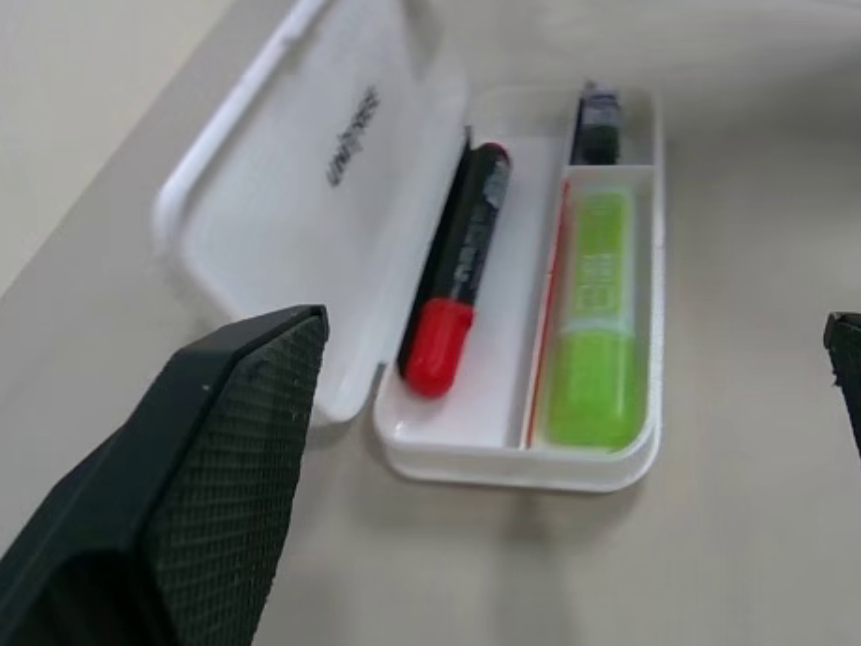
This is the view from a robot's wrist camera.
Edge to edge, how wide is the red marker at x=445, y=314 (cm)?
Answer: 1.6 centimeters
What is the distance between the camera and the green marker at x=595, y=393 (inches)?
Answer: The camera is 8.3 inches from the green marker at x=595, y=393.
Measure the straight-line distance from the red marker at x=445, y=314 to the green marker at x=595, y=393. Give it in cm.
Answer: Straight line: 5.4 centimeters.
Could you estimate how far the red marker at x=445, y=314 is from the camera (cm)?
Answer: Close to 23.1 centimeters.
